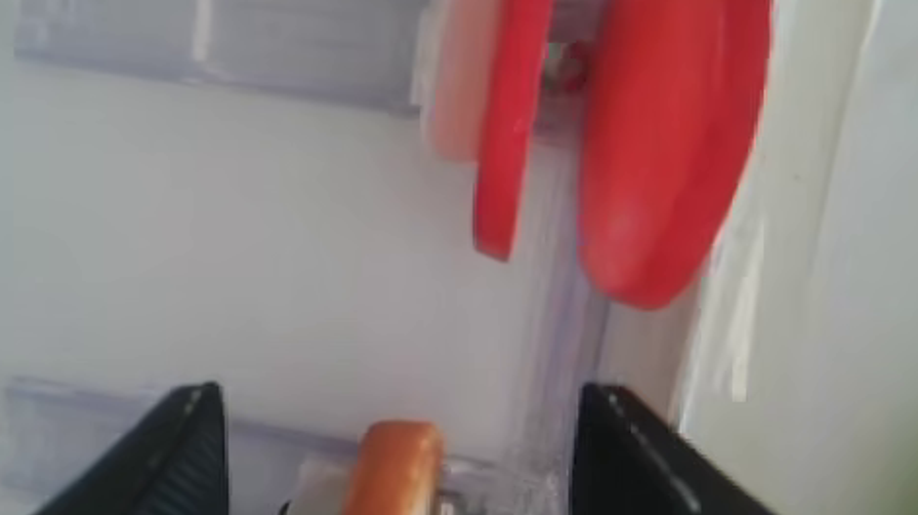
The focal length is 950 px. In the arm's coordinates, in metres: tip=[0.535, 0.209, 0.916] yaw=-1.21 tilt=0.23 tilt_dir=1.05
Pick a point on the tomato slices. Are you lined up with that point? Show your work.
Tomato slices: at (674, 88)
Where the gripper would land: (466, 211)
Gap right in the picture ≈ 0.040 m
Gap up in the picture ≈ 0.037 m
Picture right, in the arm's axes = (cos(yaw), sin(yaw)) = (cos(-1.21), sin(-1.21)) = (0.353, -0.936)
Picture up, in the arm's axes = (-sin(yaw), cos(yaw)) = (0.936, 0.353)
Move = gap right × picture right + gap up × picture up = 0.040 × (0.353, -0.936) + 0.037 × (0.936, 0.353) = (0.049, -0.024) m
Goal = tip + move = (0.535, 0.209) + (0.049, -0.024) = (0.584, 0.185) m
Length of the move = √(0.049² + (-0.024)²) = 0.055 m
Lined up (within 0.02 m)? 0.055 ≥ 0.02, so no
